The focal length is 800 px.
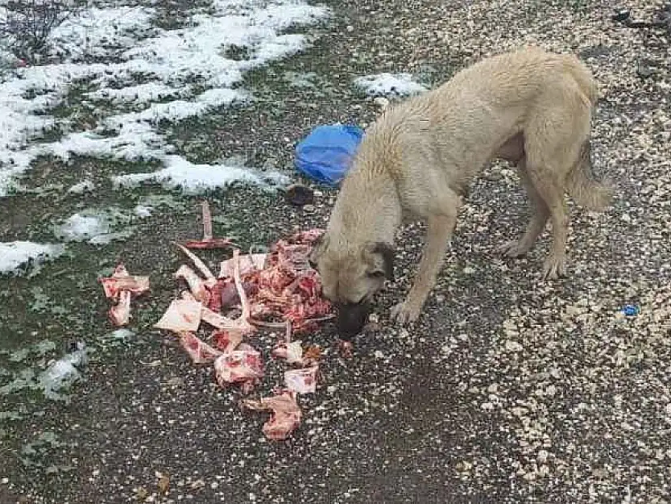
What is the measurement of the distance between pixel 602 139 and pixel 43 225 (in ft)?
18.3

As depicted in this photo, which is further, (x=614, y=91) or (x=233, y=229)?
(x=614, y=91)

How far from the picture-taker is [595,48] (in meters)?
9.90

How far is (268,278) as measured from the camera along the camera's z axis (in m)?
6.38

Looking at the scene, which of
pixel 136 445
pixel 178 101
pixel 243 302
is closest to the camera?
pixel 136 445

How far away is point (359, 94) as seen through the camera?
364 inches

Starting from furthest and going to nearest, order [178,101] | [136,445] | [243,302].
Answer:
[178,101] → [243,302] → [136,445]

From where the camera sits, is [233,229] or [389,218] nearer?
[389,218]

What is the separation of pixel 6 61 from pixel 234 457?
659 centimetres

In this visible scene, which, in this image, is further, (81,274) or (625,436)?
(81,274)

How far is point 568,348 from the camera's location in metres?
5.95

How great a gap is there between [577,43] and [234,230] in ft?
17.9

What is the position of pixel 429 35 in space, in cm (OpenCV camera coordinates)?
(124, -284, 1055)

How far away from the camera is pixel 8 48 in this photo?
31.7 ft

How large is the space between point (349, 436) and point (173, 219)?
2935mm

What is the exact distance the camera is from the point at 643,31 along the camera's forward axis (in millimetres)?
10123

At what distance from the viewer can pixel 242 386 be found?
557cm

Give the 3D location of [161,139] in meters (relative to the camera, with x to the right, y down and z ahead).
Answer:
(-1.83, -1.18, 8.31)

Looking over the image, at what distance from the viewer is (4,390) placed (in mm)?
5486

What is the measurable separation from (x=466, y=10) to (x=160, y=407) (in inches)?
309

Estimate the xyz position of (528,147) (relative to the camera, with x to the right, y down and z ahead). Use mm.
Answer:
(1478, -796, 6181)

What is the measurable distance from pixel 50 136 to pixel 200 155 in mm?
1673

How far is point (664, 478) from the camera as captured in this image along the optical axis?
5024 millimetres
